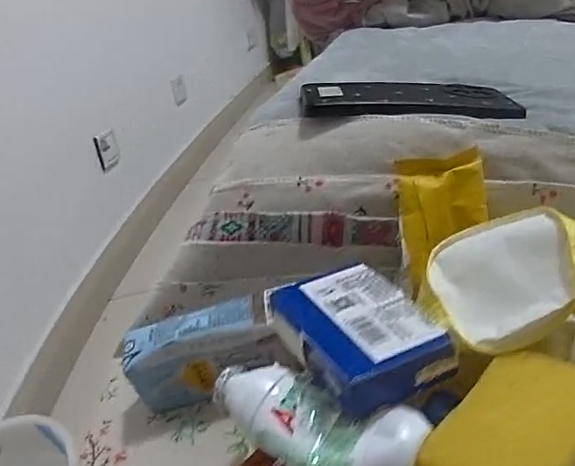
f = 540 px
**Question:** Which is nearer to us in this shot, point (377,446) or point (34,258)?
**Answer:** Point (377,446) is in front.

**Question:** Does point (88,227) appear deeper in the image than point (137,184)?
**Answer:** No

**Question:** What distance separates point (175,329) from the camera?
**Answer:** About 12.8 inches from the camera.

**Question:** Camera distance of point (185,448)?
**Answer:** About 12.3 inches from the camera.

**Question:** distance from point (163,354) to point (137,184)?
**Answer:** About 45.9 inches.

